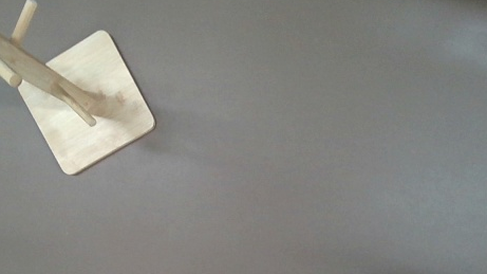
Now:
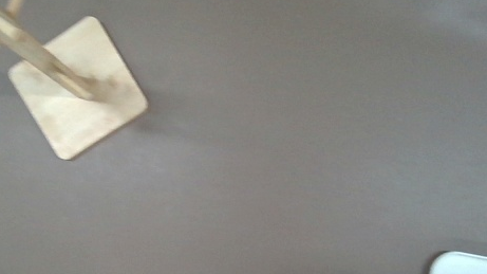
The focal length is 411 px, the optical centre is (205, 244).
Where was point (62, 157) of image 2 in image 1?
[67, 171]
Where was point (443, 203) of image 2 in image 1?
[452, 240]
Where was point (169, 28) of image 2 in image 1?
[181, 45]
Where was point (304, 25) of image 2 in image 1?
[320, 49]
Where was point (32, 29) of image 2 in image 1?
[43, 41]
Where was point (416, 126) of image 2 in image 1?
[430, 159]
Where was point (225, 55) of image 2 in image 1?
[237, 76]
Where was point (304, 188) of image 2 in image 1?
[310, 216]
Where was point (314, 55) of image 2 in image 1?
[328, 80]
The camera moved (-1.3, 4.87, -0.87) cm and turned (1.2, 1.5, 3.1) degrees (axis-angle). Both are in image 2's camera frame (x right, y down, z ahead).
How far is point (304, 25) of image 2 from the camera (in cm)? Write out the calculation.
Same point in image 1: (320, 49)
Lens distortion: small
With the camera's turn undone = (320, 49) rotated by (-1.2, -1.5, -3.1) degrees = (297, 55)
Parallax in y = 55 - 25 = 30 px
Pixels from centre = 55 - 244 = -189 px
Depth = (focal length * move down - pixels from centre * move ahead) / parallax = (411 * 4.87 - (-189) * (-0.87)) / 30 = (2001.57 - 164.43) / 30 = 1837.14 / 30 = 61.2 cm
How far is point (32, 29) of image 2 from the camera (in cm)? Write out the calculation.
Same point in image 1: (43, 41)
Lens distortion: small
With the camera's turn undone = (43, 41) rotated by (-1.2, -1.5, -3.1) degrees = (22, 59)
Parallax in y = 59 - 29 = 30 px
Pixels from centre = 59 - 244 = -185 px
Depth = (focal length * move down - pixels from centre * move ahead) / parallax = (411 * 4.87 - (-185) * (-0.87)) / 30 = (2001.57 - 160.95) / 30 = 1840.62 / 30 = 61.4 cm
